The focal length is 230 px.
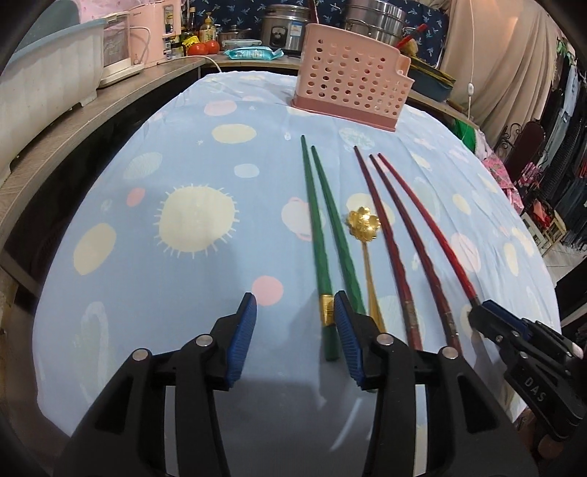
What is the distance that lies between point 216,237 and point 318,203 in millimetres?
88

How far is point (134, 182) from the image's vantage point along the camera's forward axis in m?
0.17

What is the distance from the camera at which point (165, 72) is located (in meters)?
0.34

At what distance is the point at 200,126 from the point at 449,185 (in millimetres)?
344

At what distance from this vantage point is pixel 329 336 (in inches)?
4.72

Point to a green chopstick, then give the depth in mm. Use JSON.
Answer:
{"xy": [319, 257], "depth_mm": 154}

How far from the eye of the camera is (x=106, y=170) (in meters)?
0.18

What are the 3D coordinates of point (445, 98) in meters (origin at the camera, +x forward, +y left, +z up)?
(0.680, -0.667, 0.614)

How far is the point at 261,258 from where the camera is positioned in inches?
5.80

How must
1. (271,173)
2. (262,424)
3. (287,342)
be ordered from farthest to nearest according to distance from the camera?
(271,173), (287,342), (262,424)

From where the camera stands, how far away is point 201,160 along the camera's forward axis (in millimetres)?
203

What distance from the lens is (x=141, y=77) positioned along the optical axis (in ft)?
1.08

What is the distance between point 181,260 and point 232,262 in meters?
0.04

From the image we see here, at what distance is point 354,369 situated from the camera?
0.228 ft

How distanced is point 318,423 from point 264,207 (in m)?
0.15

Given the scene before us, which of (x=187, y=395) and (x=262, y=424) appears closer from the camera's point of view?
(x=187, y=395)

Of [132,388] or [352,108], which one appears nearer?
[132,388]

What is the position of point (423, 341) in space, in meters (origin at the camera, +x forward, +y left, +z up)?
(0.123, -0.088, -0.070)
